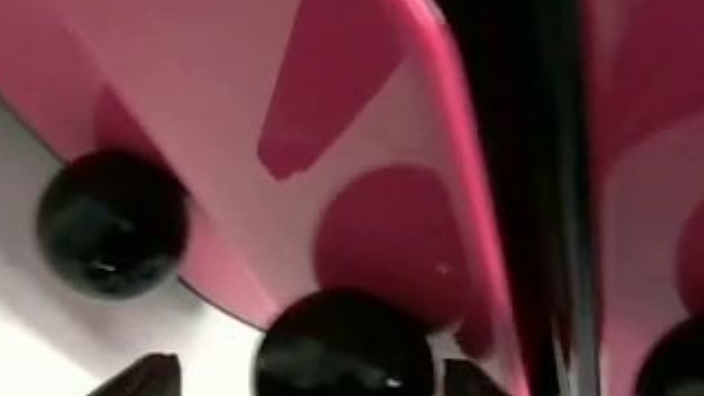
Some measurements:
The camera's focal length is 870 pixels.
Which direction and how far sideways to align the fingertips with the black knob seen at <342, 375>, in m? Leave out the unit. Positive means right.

0.006

